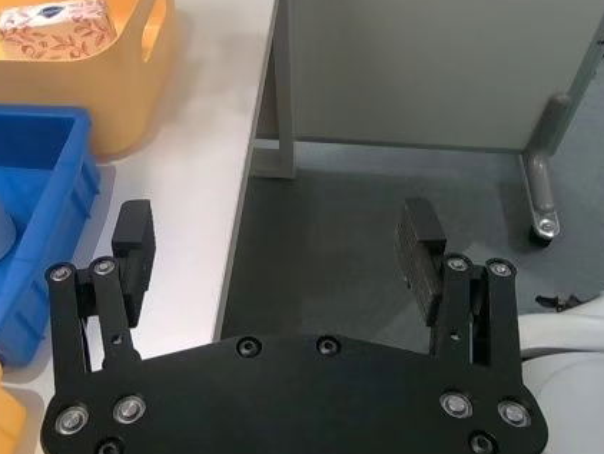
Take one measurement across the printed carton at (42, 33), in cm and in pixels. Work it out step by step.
Physical span: about 8.8 cm
Edges: (0, 39), (112, 24)
Span in the image = sqrt((112 - 0)^2 + (39 - 24)^2) = 113 px
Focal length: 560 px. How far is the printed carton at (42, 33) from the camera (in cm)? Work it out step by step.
Depth = focal length * physical span / span in the image = 560 * 8.8 / 113 = 43.6 cm
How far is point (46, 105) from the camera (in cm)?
41.4
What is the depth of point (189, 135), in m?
0.480
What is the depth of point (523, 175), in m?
1.312
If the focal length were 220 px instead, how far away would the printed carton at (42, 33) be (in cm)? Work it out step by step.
Depth = focal length * physical span / span in the image = 220 * 8.8 / 113 = 17.1 cm
